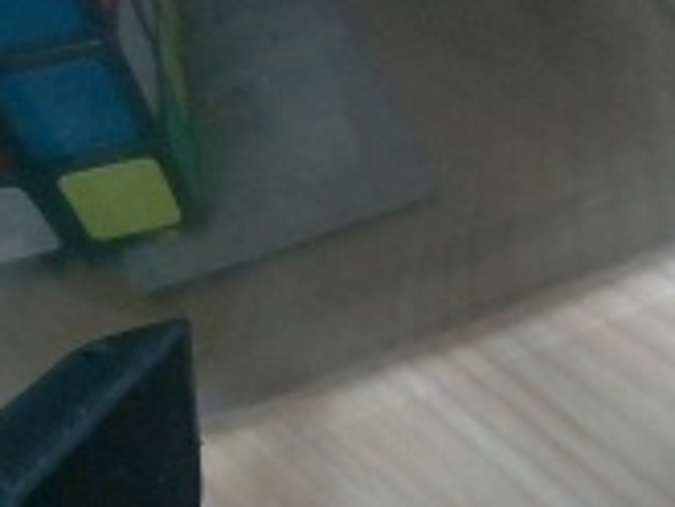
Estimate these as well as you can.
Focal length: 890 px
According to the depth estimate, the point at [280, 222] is 11 centimetres from the camera.
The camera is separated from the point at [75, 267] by 10 centimetres.
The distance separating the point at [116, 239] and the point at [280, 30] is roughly 3 centimetres.
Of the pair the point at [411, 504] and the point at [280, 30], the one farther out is the point at [411, 504].
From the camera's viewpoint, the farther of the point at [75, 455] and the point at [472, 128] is the point at [472, 128].
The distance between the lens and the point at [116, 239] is 10 centimetres.
